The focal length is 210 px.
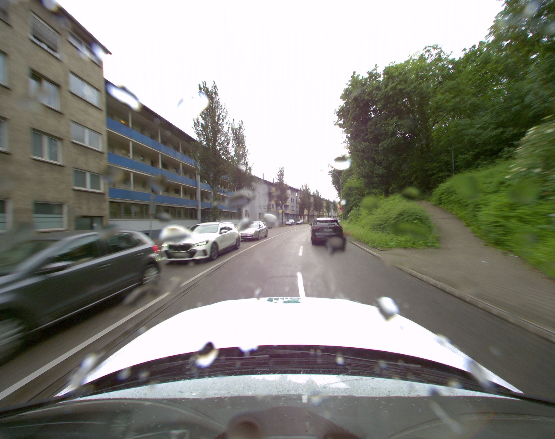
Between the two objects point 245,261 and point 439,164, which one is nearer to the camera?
point 245,261

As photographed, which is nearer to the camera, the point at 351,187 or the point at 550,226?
the point at 550,226

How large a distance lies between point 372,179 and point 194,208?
21750 millimetres

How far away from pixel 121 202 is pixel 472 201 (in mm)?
23384

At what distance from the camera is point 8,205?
917cm

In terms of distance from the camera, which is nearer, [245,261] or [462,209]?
[245,261]

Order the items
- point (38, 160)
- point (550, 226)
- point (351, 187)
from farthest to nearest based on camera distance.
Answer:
point (351, 187) > point (38, 160) > point (550, 226)

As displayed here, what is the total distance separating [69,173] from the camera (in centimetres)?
1158

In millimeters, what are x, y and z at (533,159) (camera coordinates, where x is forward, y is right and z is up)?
(6930, 8428, 1941)

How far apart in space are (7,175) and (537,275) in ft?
60.5

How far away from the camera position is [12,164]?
30.1ft

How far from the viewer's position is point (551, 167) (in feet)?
21.9

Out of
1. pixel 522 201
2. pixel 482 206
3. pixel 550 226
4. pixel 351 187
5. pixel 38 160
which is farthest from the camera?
pixel 351 187

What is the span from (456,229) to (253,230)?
12161 mm

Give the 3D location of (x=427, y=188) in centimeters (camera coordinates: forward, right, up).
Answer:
(2543, 1784, 354)

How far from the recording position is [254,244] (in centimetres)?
1314

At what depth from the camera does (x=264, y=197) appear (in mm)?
54897

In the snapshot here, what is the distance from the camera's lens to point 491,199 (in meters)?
9.00

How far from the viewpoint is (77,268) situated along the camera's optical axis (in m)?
3.13

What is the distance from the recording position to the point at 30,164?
9.84 m

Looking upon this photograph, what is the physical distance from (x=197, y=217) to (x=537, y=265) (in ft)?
108

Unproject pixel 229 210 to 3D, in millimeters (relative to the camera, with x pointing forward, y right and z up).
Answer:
(38404, -9550, 1469)

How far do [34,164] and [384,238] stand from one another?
1730 cm
